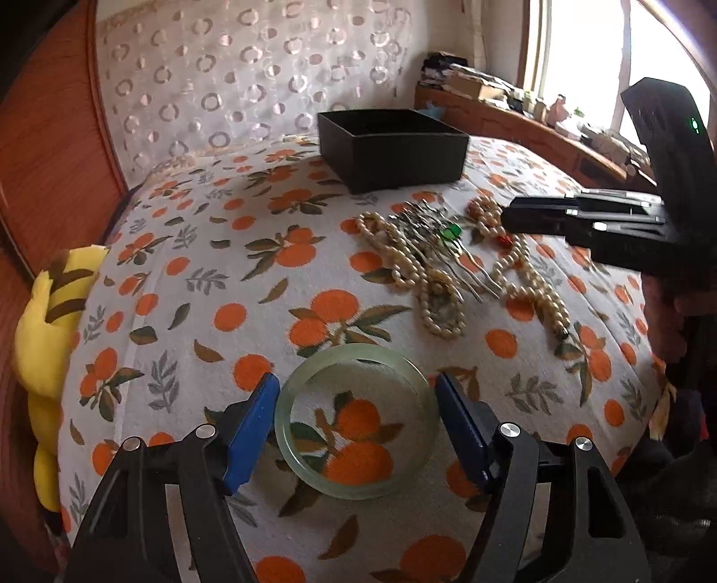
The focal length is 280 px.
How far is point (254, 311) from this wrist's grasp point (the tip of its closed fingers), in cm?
7.1

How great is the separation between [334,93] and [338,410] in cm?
222.7

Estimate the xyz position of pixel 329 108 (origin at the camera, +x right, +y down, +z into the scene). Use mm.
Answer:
(-216, -1496, 1705)

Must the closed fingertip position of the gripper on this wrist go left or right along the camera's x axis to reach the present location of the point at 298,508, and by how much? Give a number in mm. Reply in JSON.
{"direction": "left", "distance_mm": 24}

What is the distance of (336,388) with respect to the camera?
0.409 feet

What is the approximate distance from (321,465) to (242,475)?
0.044 m

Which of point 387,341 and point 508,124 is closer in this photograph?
point 387,341

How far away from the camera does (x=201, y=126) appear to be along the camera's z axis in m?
1.437

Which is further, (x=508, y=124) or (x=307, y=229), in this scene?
(x=508, y=124)

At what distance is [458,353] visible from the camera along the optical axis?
13.6cm

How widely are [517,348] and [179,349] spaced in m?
0.195

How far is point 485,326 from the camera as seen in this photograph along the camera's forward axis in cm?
14.7

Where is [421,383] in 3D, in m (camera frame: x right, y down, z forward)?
(0.028, 0.035, 0.118)

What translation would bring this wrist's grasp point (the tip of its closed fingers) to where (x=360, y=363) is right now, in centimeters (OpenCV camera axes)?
(0.2, -0.6, 0.2)

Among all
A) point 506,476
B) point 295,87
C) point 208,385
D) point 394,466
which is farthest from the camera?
point 295,87

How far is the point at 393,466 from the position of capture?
0.332ft

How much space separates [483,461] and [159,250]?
0.867 ft

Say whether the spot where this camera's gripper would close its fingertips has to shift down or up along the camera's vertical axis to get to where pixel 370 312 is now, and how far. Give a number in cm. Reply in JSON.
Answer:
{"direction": "up", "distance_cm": 3.1}

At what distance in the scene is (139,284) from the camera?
166 mm

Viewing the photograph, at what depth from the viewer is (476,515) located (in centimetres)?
8.4

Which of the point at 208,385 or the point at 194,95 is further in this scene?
the point at 194,95

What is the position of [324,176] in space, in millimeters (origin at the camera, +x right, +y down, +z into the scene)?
(-35, -134, 265)

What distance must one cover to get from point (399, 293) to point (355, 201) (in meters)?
0.110

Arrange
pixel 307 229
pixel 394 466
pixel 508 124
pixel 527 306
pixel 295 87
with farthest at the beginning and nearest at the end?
pixel 295 87 → pixel 508 124 → pixel 307 229 → pixel 527 306 → pixel 394 466

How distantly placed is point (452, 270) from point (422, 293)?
1.32 inches

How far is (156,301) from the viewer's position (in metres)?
0.156

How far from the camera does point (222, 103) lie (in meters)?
1.382
